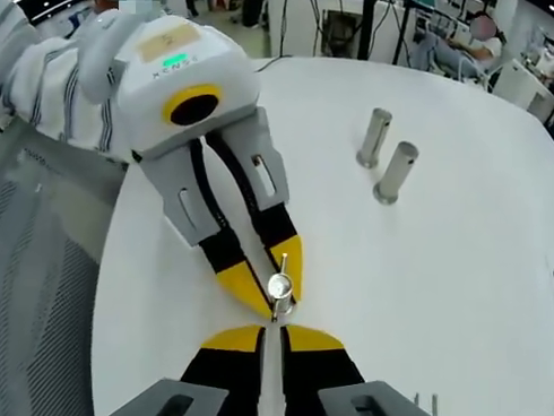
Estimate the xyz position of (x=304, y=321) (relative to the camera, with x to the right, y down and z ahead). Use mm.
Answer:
(22, 85, 165)

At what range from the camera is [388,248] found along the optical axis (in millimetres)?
195

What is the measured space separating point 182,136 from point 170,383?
0.12 metres

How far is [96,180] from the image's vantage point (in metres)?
0.22

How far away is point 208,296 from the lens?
17.6 cm

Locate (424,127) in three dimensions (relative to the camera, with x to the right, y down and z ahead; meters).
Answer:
(0.217, -0.121, 0.290)

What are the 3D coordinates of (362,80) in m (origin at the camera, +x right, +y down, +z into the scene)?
(0.149, -0.221, 0.355)

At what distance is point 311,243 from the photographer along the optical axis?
19.9 cm

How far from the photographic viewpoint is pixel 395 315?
6.39 inches

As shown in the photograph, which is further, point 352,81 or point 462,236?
point 352,81

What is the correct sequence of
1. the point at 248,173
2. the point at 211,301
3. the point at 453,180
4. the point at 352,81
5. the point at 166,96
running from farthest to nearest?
the point at 352,81 → the point at 453,180 → the point at 211,301 → the point at 248,173 → the point at 166,96

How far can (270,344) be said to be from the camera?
6.13 inches

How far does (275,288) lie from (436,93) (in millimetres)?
482

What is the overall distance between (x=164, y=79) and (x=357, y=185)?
0.663 ft

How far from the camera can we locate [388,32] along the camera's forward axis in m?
1.31

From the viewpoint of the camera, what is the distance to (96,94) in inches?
3.09

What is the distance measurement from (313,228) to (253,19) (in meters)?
3.74

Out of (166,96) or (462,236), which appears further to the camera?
(462,236)

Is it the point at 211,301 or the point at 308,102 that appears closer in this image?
the point at 211,301

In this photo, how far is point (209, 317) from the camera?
0.17m

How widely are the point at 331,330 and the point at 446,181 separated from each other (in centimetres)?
21.9

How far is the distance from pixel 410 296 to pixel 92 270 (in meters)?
0.32

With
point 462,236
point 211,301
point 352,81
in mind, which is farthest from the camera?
point 352,81
